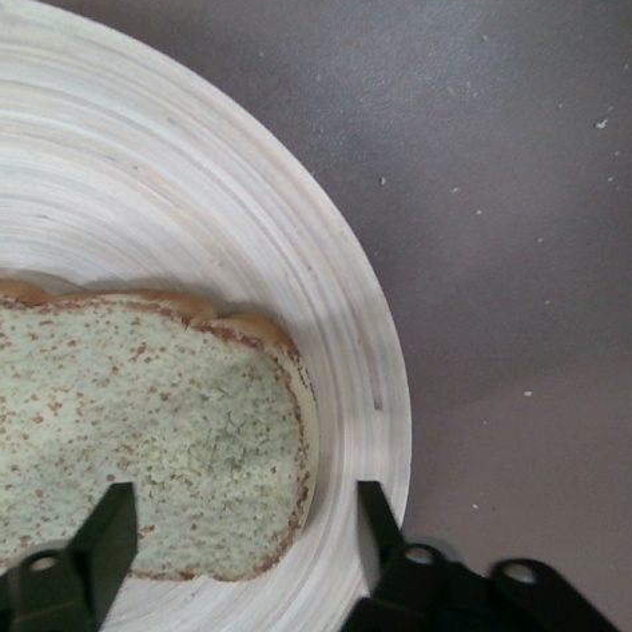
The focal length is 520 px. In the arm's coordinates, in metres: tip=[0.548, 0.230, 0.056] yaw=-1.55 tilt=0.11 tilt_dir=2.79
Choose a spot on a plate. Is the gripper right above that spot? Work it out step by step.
Plate: at (28, 143)
Going straight down, the gripper lands at: (251, 468)
Gap right in the picture ≈ -0.072 m
Gap up in the picture ≈ 0.113 m
Picture right, in the arm's axes = (cos(yaw), sin(yaw)) = (cos(-1.55), sin(-1.55)) = (0.021, -1.000)
Picture up, in the arm's axes = (-sin(yaw), cos(yaw)) = (1.000, 0.021)
Move = gap right * picture right + gap up * picture up = -0.072 * (0.021, -1.000) + 0.113 * (1.000, 0.021) = (0.111, 0.074) m
New position = tip + move = (0.548, 0.230) + (0.111, 0.074) = (0.659, 0.304) m
Distance to move = sqrt(0.111^2 + 0.074^2) = 0.133 m
Lined up (within 0.02 m)? 0.133 >= 0.02, so no
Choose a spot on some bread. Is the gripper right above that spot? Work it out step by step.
Bread: at (70, 394)
Going straight down, the gripper lands at: (251, 468)
Gap right in the picture ≈ -0.064 m
Gap up in the picture ≈ 0.026 m
Picture right, in the arm's axes = (cos(yaw), sin(yaw)) = (cos(-1.55), sin(-1.55)) = (0.021, -1.000)
Picture up, in the arm's axes = (-sin(yaw), cos(yaw)) = (1.000, 0.021)
Move = gap right * picture right + gap up * picture up = -0.064 * (0.021, -1.000) + 0.026 * (1.000, 0.021) = (0.025, 0.065) m
New position = tip + move = (0.548, 0.230) + (0.025, 0.065) = (0.573, 0.295) m
Distance to move = sqrt(0.025^2 + 0.065^2) = 0.070 m
Lined up (within 0.02 m)? 0.070 >= 0.02, so no
